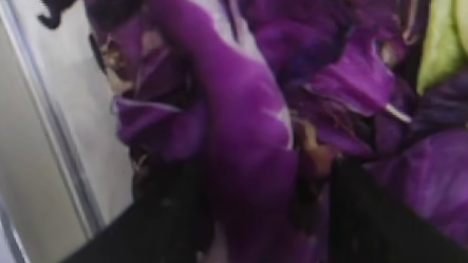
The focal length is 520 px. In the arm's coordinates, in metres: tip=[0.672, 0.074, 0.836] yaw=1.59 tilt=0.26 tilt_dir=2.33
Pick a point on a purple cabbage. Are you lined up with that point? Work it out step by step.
Purple cabbage: pixel (239, 93)
Going straight down, the gripper lands at: (265, 197)
Offset right in the picture ≈ -0.006 m
Offset up in the picture ≈ 0.026 m
Picture right, in the arm's axes = (cos(yaw), sin(yaw)) = (cos(1.59), sin(1.59)) = (-0.019, 1.000)
Picture up, in the arm's axes = (-sin(yaw), cos(yaw)) = (-1.000, -0.019)
Move = offset right × picture right + offset up × picture up = -0.006 × (-0.019, 1.000) + 0.026 × (-1.000, -0.019) = (-0.026, -0.006) m
New position = tip + move = (0.672, 0.074) + (-0.026, -0.006) = (0.646, 0.068) m
Distance to move = √((-0.026)² + (-0.006)²) = 0.027 m
Lined up (within 0.02 m)? 0.027 ≥ 0.02, so no
